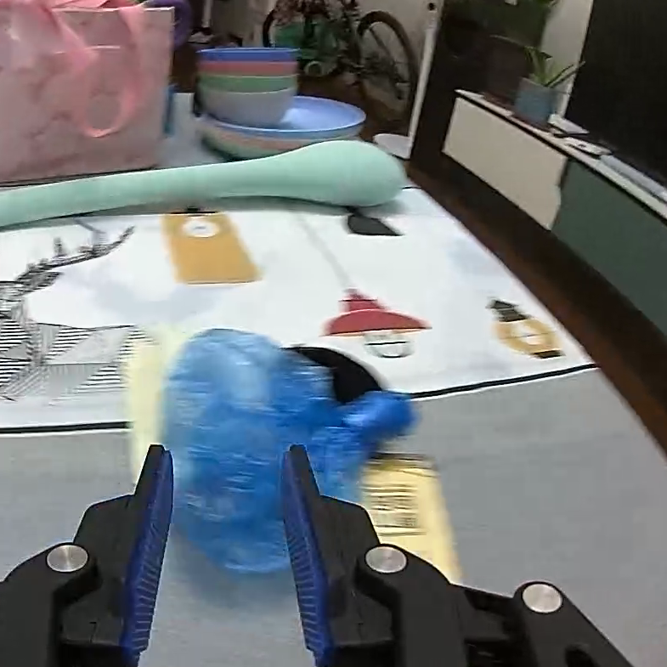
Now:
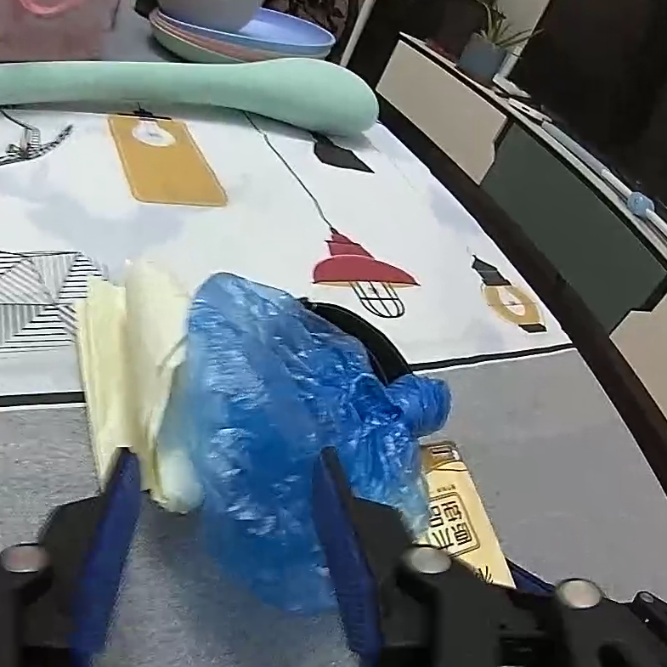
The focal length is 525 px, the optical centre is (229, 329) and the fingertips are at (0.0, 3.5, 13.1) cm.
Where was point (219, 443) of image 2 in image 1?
[189, 456]
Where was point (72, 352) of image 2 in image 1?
[124, 394]
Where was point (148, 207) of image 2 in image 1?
[189, 287]
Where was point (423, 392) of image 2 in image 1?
[379, 408]
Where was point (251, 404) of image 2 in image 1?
[215, 425]
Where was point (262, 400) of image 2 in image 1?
[225, 422]
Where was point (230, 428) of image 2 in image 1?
[196, 444]
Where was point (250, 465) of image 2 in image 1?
[211, 472]
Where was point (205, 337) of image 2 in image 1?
[183, 371]
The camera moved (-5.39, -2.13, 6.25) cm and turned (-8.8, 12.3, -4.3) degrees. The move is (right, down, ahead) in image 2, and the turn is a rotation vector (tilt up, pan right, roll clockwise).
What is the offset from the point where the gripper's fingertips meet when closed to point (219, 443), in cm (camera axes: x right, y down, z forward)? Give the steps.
Match in image 1: (189, 456)
Lens distortion: small
With the camera's turn undone = (189, 456) rotated by (8.8, -12.3, 4.3) degrees = (68, 369)
Disparity in x = 68 - 219 = -151 px
Pixels from centre = 68 - 229 = -161 px
Depth = (focal length * move right - pixels from centre * move ahead) / disparity = (525 * (-5.39) - (-161) * 6.25) / (-151) = (-2829.75 - (-1006.25)) / (-151) = -1823.5 / (-151) = 12.1 cm
Right of the camera = (x - centre x) * depth / focal length = (219 - 229) * 12.1 / 525 = -0.2 cm
Down from the camera = (y - centre y) * depth / focal length = (443 - 329) * 12.1 / 525 = 2.6 cm
From the fingertips = (right, down, depth) - fingertips = (-0.2, 2.6, 12.1) - (0.0, 3.5, 13.1) = (-0.2, -0.9, -1.0) cm
Would closing now pinch that exact spot? maybe
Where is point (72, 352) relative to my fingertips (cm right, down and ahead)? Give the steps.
Match in image 1: (124, 394)
Lens distortion: small
With the camera's turn undone = (124, 394) rotated by (8.8, -12.3, 4.3) degrees = (-1, 302)
Disparity in x = -1 - 72 = -73 px
Pixels from centre = -1 - 229 = -230 px
Depth = (focal length * move right - pixels from centre * move ahead) / disparity = (525 * (-5.39) - (-230) * 6.25) / (-73) = (-2829.75 - (-1437.5)) / (-73) = -1392.25 / (-73) = 19.1 cm
Right of the camera: about -5.9 cm
Down from the camera: about 0.8 cm
From the fingertips = (right, down, depth) - fingertips = (-5.9, 0.8, 19.1) - (0.0, 3.5, 13.1) = (-5.9, -2.7, 6.0) cm
Would closing now pinch that exact spot? no
